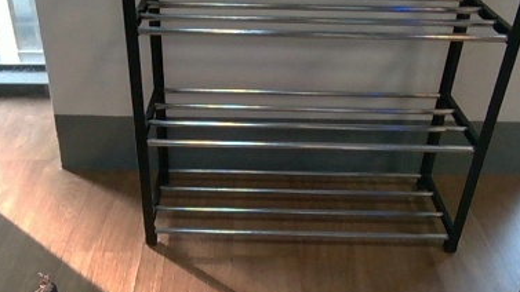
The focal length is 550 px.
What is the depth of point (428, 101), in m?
1.041
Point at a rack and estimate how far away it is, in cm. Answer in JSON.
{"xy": [217, 193], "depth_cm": 99.8}
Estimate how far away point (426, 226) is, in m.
0.925
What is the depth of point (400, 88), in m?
1.019
